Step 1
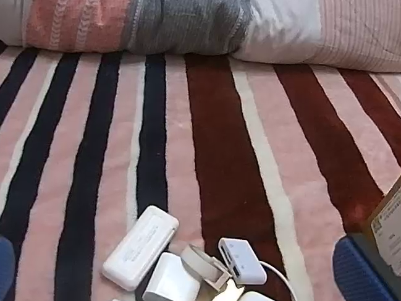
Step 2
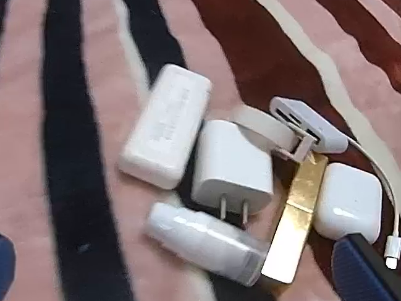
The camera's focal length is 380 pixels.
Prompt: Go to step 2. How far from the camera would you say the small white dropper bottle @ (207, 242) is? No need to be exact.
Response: Around 17 cm.

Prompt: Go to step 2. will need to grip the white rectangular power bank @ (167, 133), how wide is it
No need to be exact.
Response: 4 cm wide.

